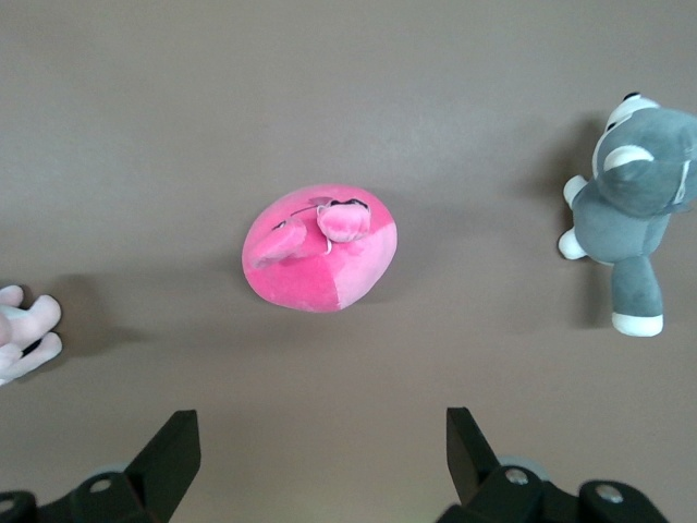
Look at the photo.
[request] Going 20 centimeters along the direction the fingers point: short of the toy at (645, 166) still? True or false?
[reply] True
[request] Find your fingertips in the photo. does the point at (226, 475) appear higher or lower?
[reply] Lower
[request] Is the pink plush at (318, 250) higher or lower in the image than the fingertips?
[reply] Higher
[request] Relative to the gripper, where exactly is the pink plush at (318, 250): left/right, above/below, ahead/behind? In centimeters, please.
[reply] left 2.0, up 4.2, forward 27.1
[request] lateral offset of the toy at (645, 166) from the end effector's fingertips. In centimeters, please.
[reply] right 30.3
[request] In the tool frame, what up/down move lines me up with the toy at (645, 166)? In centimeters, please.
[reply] up 12.6
